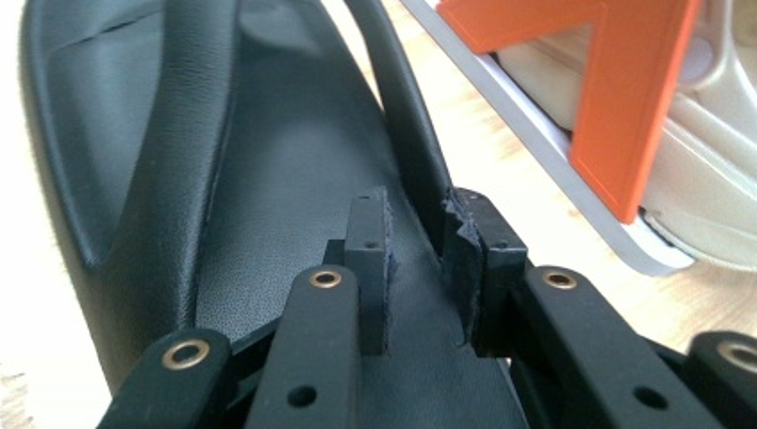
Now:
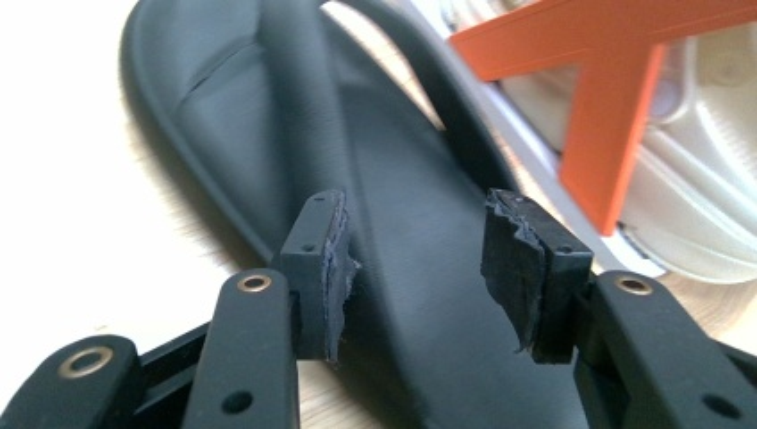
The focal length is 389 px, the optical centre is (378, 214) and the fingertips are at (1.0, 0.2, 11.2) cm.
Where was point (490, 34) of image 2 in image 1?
out of view
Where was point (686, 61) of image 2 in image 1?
[723, 12]
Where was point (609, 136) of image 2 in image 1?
[631, 109]
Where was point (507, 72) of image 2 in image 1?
[506, 40]
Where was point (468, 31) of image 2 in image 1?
out of view
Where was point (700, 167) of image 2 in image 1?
[740, 138]
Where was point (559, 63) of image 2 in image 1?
[567, 25]
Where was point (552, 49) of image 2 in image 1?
[558, 8]
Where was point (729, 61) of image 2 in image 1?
[753, 18]
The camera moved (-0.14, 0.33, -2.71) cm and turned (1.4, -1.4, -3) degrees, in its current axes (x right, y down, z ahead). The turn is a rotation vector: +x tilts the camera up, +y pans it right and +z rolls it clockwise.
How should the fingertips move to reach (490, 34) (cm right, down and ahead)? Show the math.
In image 1: out of view, so can't triangulate
Depth ≈ 20.6 cm
Right of the camera = (x - centre x) · depth / focal length = (490 - 378) · 20.6 / 389 = 5.9 cm
Down from the camera = (y - centre y) · depth / focal length = (34 - 214) · 20.6 / 389 = -9.5 cm
From the fingertips = (right, down, depth) - fingertips = (5.9, -9.5, 20.6) - (1.0, 0.2, 11.2) = (4.9, -9.7, 9.4) cm
Would the fingertips close on that exact spot? no
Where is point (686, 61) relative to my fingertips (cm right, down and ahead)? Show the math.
In image 1: (723, 12)
Lens distortion: small
Corrected for the turn = (723, 12) rotated by (-1.4, 1.4, 3) degrees = (746, 38)
Parallax in x = 746 - 686 = 60 px
Pixels from centre = 746 - 378 = 368 px
Depth = (focal length · move right - pixels from centre · move ahead) / parallax = (389 · (-0.14) - 368 · (-2.71)) / 60 = (-54.46 - (-997.28)) / 60 = 942.82 / 60 = 15.7 cm
Right of the camera ≈ 12.6 cm
Down from the camera ≈ -6.3 cm
From the fingertips = (right, down, depth) - fingertips = (12.6, -6.3, 15.7) - (1.0, 0.2, 11.2) = (11.6, -6.5, 4.5) cm
Would the fingertips close on that exact spot? no
